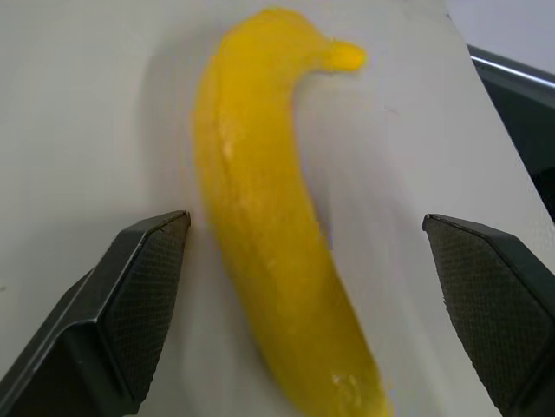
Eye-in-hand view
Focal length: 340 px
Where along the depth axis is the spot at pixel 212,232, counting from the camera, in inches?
roughly 4.0 in
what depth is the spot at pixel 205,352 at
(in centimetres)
roughly 9.0 cm
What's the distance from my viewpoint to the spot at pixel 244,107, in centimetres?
roughly 9.0 cm
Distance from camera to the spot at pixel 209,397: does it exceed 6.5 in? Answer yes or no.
no
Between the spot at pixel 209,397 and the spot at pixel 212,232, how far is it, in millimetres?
roughly 44 mm
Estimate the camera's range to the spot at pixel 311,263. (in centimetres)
roughly 8.2 cm
